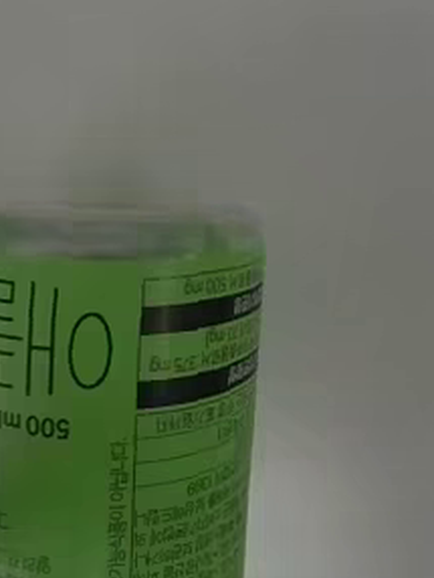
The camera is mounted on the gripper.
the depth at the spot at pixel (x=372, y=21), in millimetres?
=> 177 mm
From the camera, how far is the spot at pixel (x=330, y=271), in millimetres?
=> 186 mm
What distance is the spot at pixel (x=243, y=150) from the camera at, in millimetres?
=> 181 mm
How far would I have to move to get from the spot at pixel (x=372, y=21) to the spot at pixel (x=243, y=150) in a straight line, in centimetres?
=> 3.9 cm
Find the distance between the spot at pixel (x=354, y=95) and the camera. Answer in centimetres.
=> 18.0 cm
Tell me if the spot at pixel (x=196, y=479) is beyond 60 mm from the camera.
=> yes
